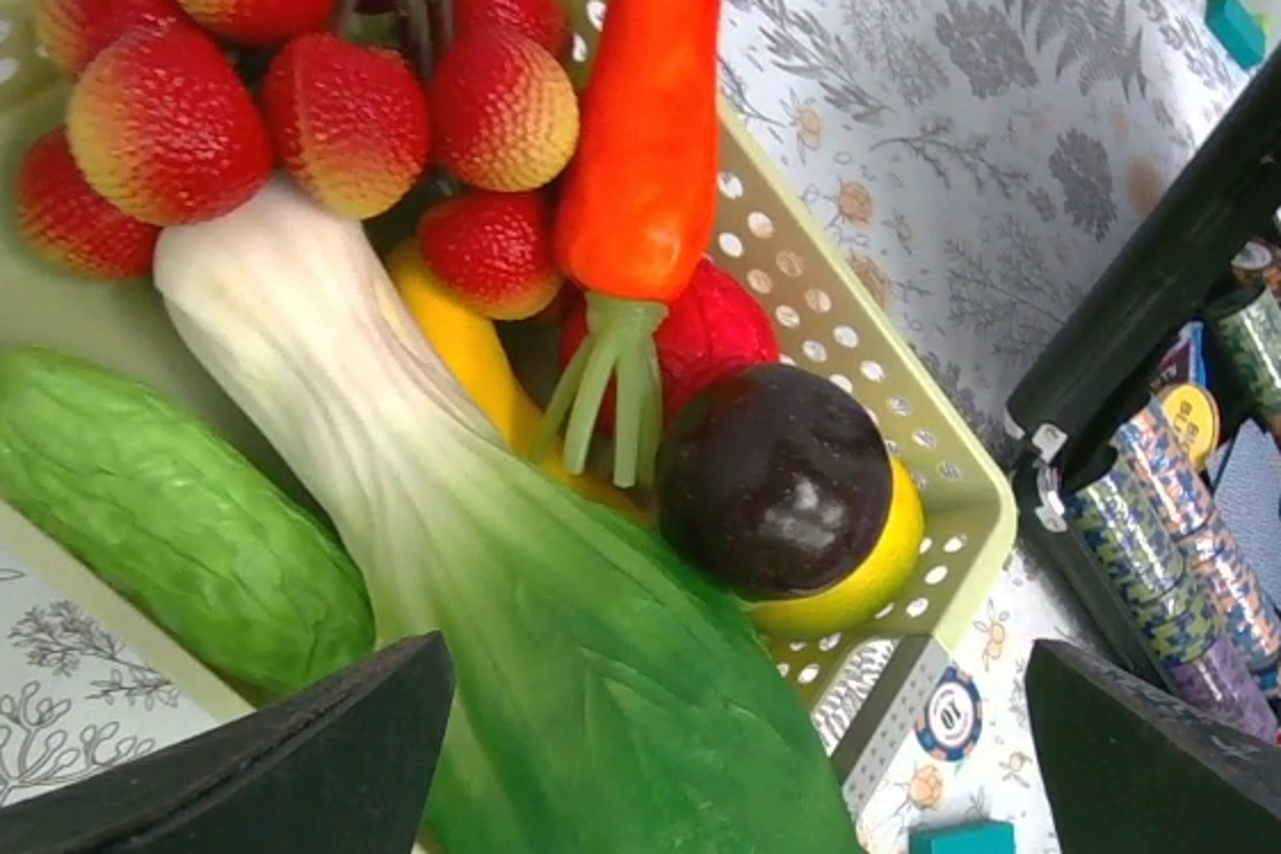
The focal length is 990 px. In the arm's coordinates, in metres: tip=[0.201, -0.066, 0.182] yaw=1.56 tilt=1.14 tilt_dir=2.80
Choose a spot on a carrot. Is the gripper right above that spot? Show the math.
Carrot: pixel (640, 181)
Spot straight below the gripper: (526, 669)
Gap right in the picture ≈ 0.027 m
Gap up in the picture ≈ 0.123 m
Picture right, in the arm's axes = (cos(yaw), sin(yaw)) = (cos(1.56), sin(1.56)) = (0.011, 1.000)
Picture up, in the arm's axes = (-sin(yaw), cos(yaw)) = (-1.000, 0.011)
Move = gap right × picture right + gap up × picture up = 0.027 × (0.011, 1.000) + 0.123 × (-1.000, 0.011) = (-0.123, 0.028) m
New position = tip + move = (0.201, -0.066) + (-0.123, 0.028) = (0.078, -0.038) m
Distance to move = √((-0.123)² + 0.028²) = 0.126 m
Lined up (within 0.02 m)? 0.126 ≥ 0.02, so no
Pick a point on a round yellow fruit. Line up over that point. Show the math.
Round yellow fruit: pixel (788, 626)
Spot straight below the gripper: (526, 669)
Gap right in the picture ≈ 0.107 m
Gap up in the picture ≈ 0.016 m
Picture right, in the arm's axes = (cos(yaw), sin(yaw)) = (cos(1.56), sin(1.56)) = (0.011, 1.000)
Picture up, in the arm's axes = (-sin(yaw), cos(yaw)) = (-1.000, 0.011)
Move = gap right × picture right + gap up × picture up = 0.107 × (0.011, 1.000) + 0.016 × (-1.000, 0.011) = (-0.015, 0.107) m
New position = tip + move = (0.201, -0.066) + (-0.015, 0.107) = (0.186, 0.041) m
Distance to move = √((-0.015)² + 0.107²) = 0.108 m
Lined up before moving (within 0.02 m)? 0.108 ≥ 0.02, so no
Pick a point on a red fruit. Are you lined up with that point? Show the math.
Red fruit: pixel (163, 115)
Spot straight below the gripper: (526, 669)
Gap right in the picture ≈ -0.077 m
Gap up in the picture ≈ 0.111 m
Picture right, in the arm's axes = (cos(yaw), sin(yaw)) = (cos(1.56), sin(1.56)) = (0.011, 1.000)
Picture up, in the arm's axes = (-sin(yaw), cos(yaw)) = (-1.000, 0.011)
Move = gap right × picture right + gap up × picture up = -0.077 × (0.011, 1.000) + 0.111 × (-1.000, 0.011) = (-0.112, -0.076) m
New position = tip + move = (0.201, -0.066) + (-0.112, -0.076) = (0.089, -0.142) m
Distance to move = √((-0.112)² + (-0.076)²) = 0.135 m
Lined up (within 0.02 m)? 0.135 ≥ 0.02, so no
